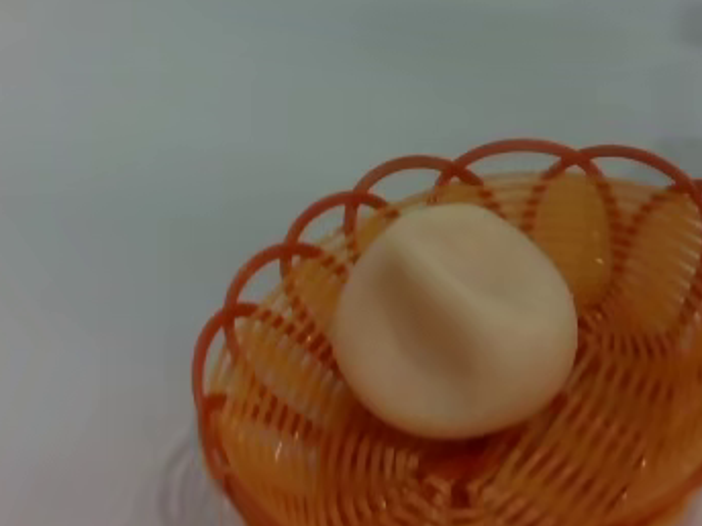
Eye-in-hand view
[INFO] the spot at pixel [352, 13] depth beyond the spot at pixel [147, 494]: 235 millimetres
[INFO] farther of the spot at pixel [27, 174] and the spot at pixel [515, 9]: the spot at pixel [515, 9]
[INFO] point-to-point distance the spot at pixel [92, 104]–the spot at pixel [515, 9]: 200 millimetres
